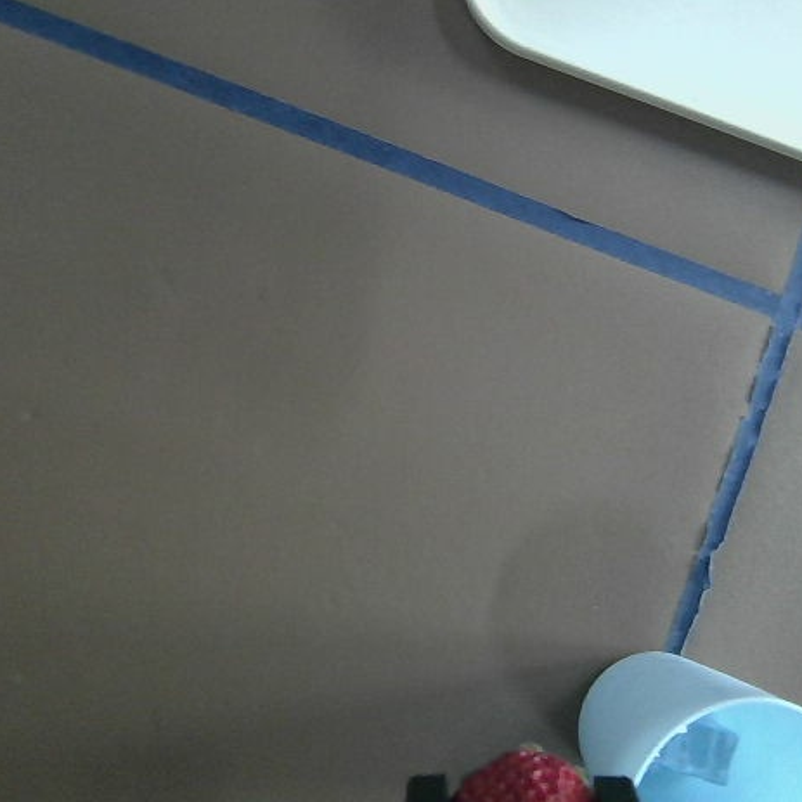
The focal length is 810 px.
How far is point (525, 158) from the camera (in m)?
0.315
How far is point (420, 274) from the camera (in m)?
0.308
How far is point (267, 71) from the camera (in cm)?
30.2
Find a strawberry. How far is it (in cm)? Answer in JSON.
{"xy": [523, 775], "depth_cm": 15.6}
